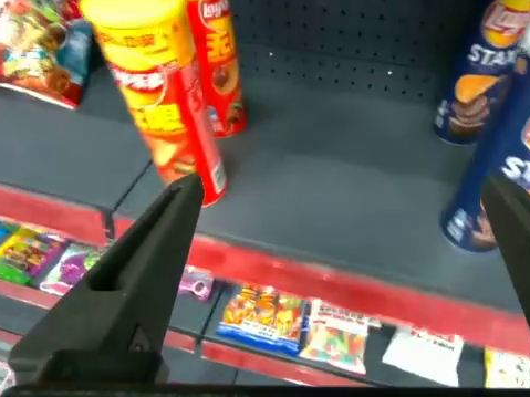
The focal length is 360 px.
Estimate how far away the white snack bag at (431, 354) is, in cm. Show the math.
Real size ≈ 12.9 cm
Edges: (390, 342), (457, 362)
Apparent size = √((457 - 390)² + (362 - 342)²) = 70 px
Distance = focal length × real size / apparent size = 360 × 12.9 / 70 = 66.3 cm
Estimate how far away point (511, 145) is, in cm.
24.4
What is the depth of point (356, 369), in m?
0.683
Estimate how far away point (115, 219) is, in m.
0.395
